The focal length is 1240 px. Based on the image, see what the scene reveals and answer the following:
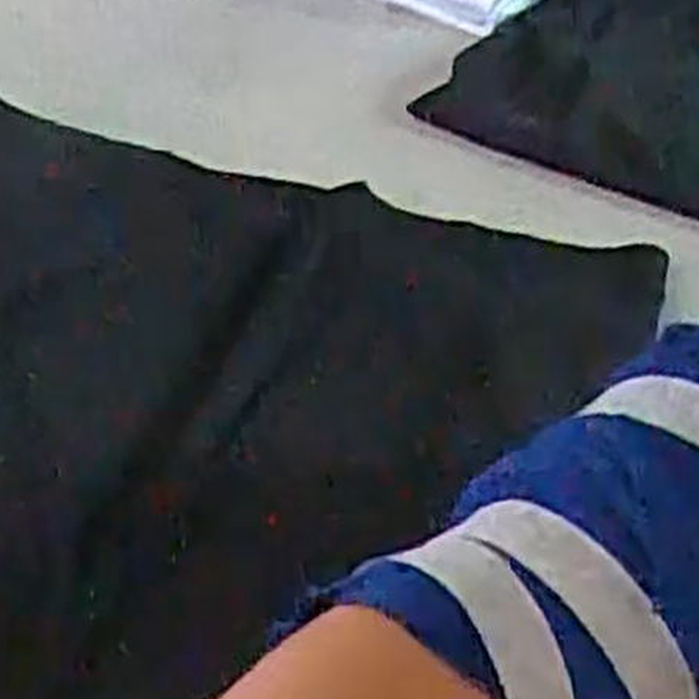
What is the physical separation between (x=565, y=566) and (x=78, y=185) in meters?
0.346

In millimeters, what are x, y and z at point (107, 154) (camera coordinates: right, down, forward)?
(-120, -97, 610)

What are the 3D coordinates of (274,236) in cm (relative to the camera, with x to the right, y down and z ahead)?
(-3.5, -5.3, 58.6)

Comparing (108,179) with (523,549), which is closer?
(523,549)

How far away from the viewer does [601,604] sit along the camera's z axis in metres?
0.311

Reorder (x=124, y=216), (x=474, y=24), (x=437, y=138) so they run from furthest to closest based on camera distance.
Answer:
(x=474, y=24), (x=437, y=138), (x=124, y=216)

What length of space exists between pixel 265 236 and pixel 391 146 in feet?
0.351

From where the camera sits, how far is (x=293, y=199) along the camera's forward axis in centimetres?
61.4

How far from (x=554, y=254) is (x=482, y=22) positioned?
234 mm

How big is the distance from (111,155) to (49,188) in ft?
0.178

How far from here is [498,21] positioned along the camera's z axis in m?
0.769

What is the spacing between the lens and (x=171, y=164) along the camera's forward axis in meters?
0.620

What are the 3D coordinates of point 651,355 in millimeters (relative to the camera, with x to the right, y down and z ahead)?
(86, 2, 356)

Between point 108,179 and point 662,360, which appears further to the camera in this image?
point 108,179

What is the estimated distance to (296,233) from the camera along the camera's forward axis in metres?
0.590

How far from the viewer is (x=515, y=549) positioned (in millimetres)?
317

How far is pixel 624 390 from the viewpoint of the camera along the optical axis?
352 millimetres

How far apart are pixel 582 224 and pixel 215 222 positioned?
0.180m

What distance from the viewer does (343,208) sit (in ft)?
1.982

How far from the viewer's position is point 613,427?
0.340 meters

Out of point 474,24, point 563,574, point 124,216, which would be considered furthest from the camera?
point 474,24

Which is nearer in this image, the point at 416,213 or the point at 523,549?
the point at 523,549

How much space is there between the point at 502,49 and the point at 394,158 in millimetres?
122
